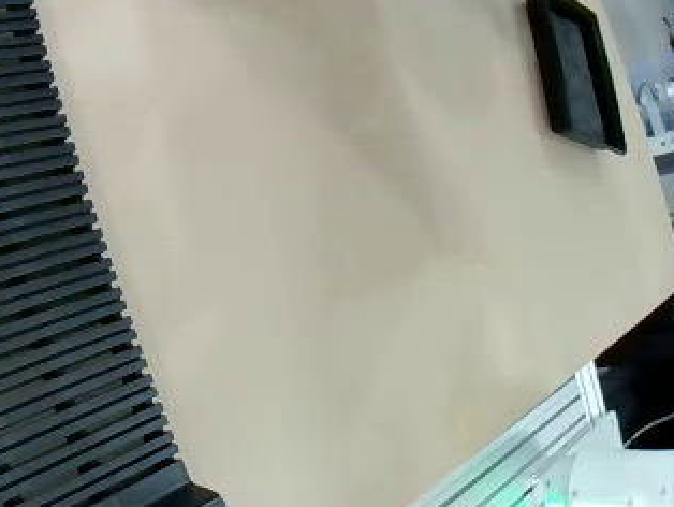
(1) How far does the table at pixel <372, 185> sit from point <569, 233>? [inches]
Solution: about 11.8in
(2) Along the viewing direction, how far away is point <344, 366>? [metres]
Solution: about 0.520m
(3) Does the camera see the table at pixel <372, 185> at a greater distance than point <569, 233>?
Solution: no
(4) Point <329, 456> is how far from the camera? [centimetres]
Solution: about 49.3cm
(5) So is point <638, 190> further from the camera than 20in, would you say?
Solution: yes
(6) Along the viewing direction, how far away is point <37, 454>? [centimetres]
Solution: about 33.4cm
